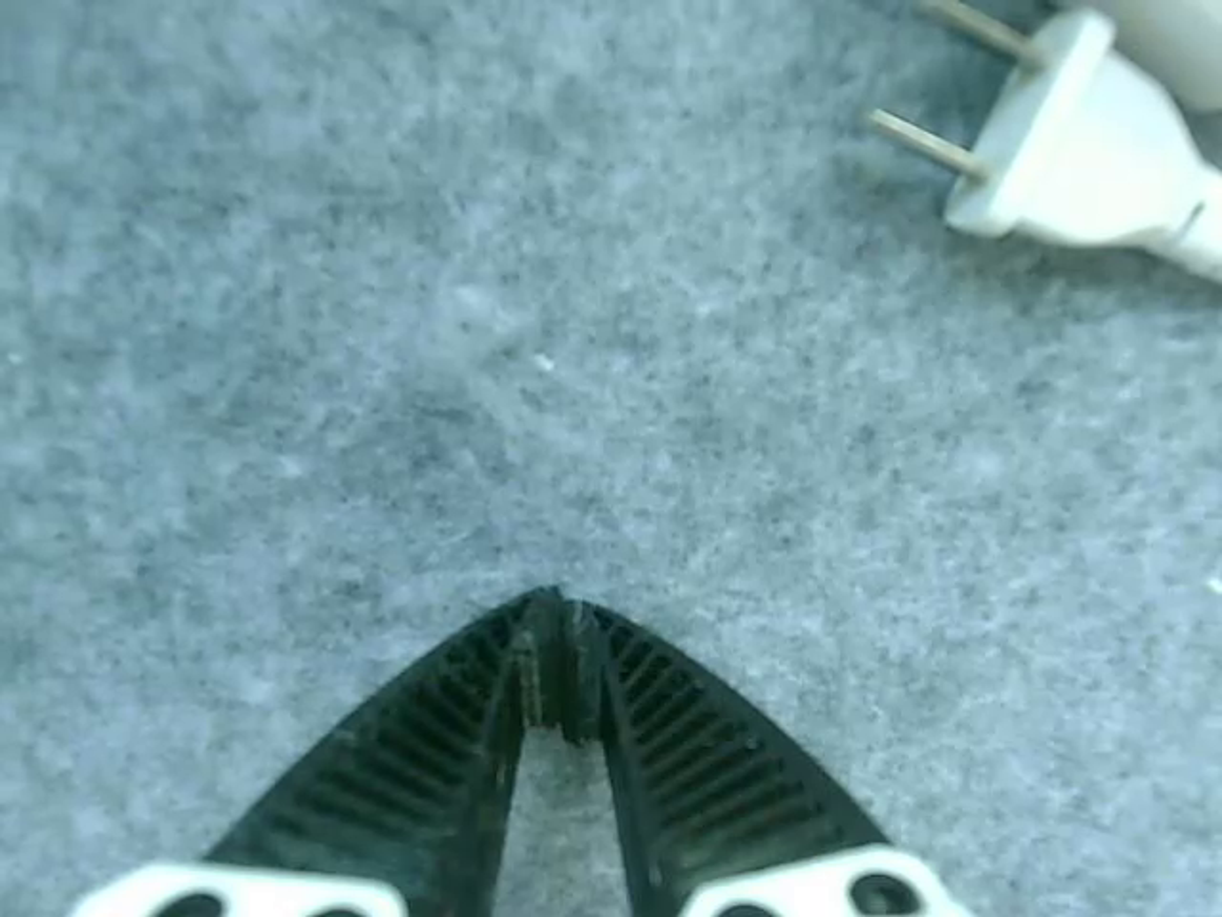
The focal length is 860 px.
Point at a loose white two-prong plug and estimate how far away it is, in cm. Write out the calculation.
Pixel: (1079, 144)
Opposite edges: (994, 236), (1173, 102)
Apparent size = √((1173 − 994)² + (236 − 102)²) = 224 px
Actual size ≈ 2.4 cm
Distance = focal length × actual size ÷ apparent size = 860 × 2.4 ÷ 224 = 9.2 cm
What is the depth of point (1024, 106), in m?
0.095
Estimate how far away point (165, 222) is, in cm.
10.5
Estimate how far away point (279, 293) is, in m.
0.107
